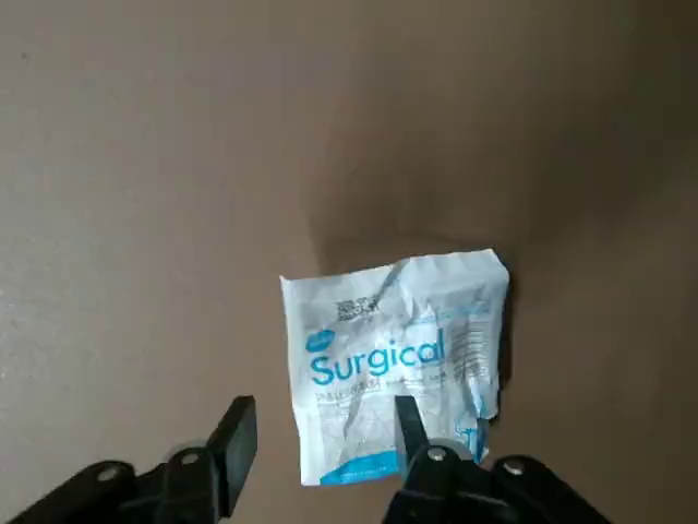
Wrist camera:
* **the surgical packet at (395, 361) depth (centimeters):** 16.4
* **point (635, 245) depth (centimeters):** 19.2
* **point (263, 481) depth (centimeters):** 20.5
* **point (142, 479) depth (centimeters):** 10.7
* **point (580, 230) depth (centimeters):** 18.6
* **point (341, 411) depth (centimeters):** 16.7
